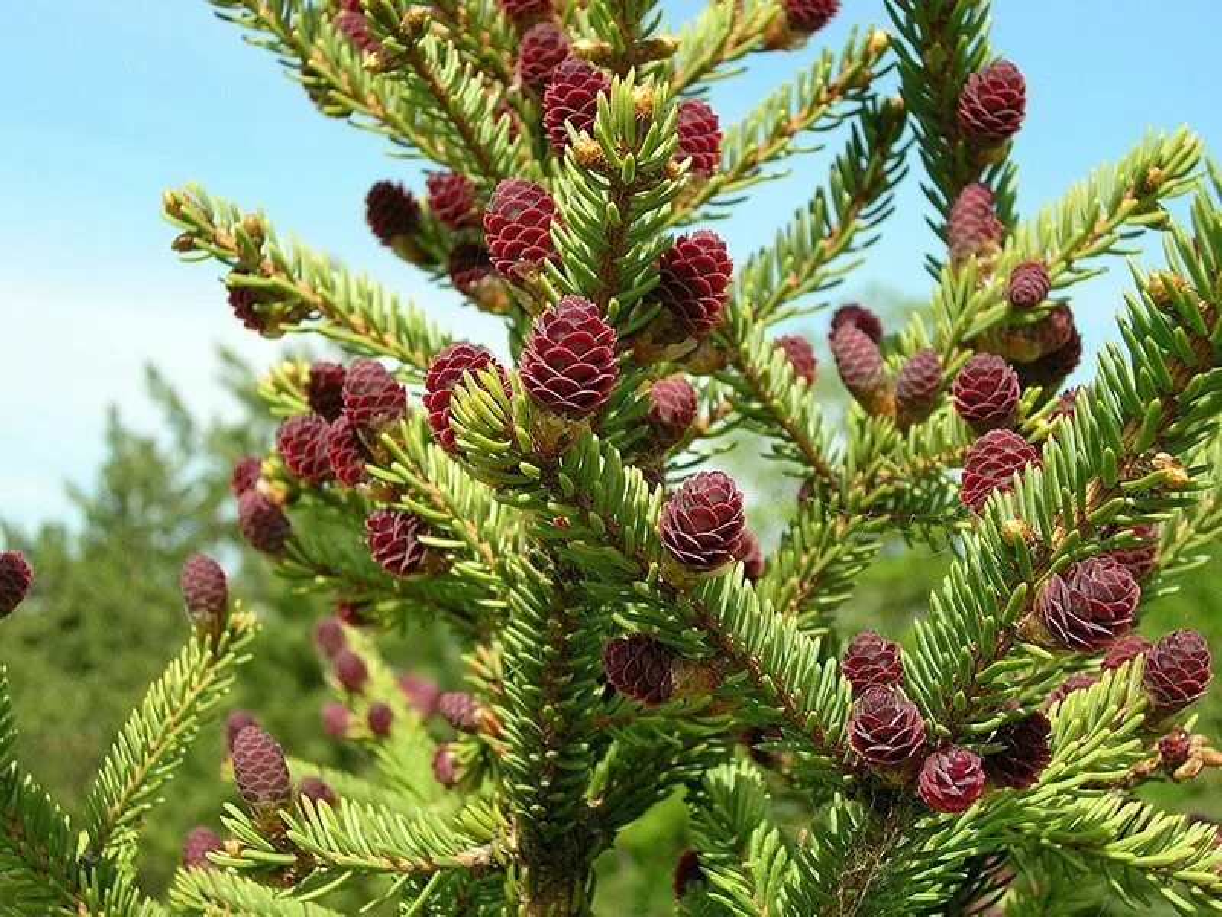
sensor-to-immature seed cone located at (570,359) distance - 301 mm
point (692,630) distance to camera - 337 mm
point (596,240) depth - 326 mm
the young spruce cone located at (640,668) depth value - 344 mm
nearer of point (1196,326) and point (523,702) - point (1196,326)
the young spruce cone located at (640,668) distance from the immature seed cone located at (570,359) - 72 mm
